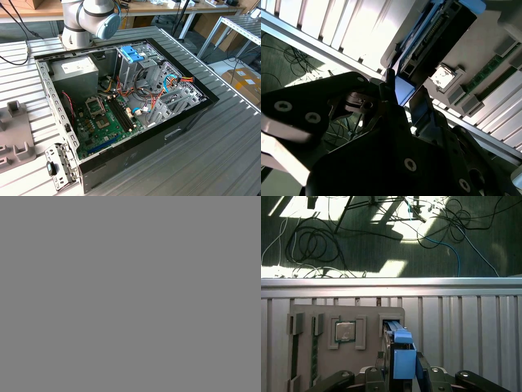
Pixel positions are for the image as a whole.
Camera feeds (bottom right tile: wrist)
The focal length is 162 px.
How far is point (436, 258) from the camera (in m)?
1.181
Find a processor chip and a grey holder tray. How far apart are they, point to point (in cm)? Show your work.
Processor chip: at (344, 331), depth ≈ 28.4 cm
Grey holder tray: at (310, 312), depth ≈ 28.9 cm
Gap across the image ≈ 7.1 cm
Depth gap = 28.9 - 28.4 = 0.5 cm
Total distance = √(gap across the image² + depth gap²) = √(7.1² + 0.5²) = 7.1 cm
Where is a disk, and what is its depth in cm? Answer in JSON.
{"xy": [397, 337], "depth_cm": 15.7}
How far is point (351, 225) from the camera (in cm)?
115.1
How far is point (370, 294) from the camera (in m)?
0.308
